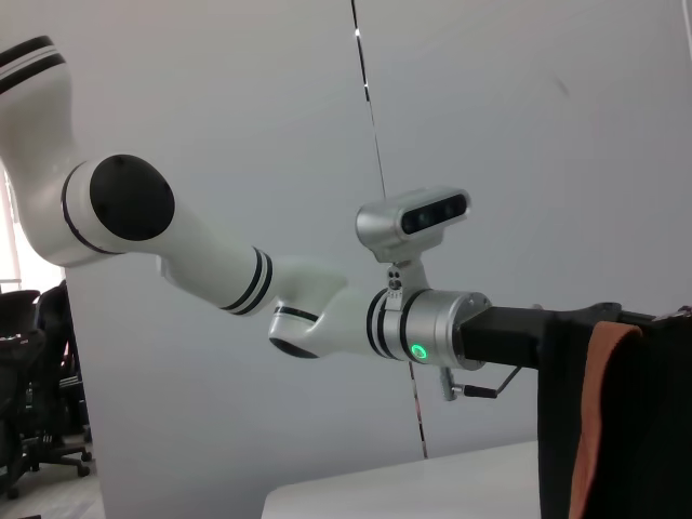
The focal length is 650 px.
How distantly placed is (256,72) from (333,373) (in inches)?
14.96

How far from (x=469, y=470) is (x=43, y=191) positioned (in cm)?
53.0

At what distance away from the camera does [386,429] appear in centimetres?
80.4

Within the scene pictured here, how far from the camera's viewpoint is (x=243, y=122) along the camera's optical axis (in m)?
0.80

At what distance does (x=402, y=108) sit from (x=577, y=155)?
0.737 feet

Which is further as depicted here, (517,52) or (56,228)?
(517,52)

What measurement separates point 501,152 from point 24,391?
2.07 metres

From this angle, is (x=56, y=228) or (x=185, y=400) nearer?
(x=56, y=228)

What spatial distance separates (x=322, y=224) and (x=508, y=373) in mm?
292

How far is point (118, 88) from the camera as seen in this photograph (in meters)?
0.80

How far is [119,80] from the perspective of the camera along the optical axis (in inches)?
31.30

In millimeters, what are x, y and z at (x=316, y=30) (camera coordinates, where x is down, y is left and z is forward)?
(-283, 45, 810)

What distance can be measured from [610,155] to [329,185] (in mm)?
350

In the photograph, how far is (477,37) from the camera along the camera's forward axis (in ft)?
2.69

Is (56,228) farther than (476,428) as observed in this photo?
No

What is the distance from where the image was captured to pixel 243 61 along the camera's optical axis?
0.80 meters

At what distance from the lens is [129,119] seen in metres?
0.80

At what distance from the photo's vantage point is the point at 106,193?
0.40 m

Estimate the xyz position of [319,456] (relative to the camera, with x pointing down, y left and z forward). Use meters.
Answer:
(0.239, 0.041, 0.800)

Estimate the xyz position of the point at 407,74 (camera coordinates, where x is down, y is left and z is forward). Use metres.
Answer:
(-0.232, -0.067, 0.816)

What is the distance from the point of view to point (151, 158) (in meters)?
0.80
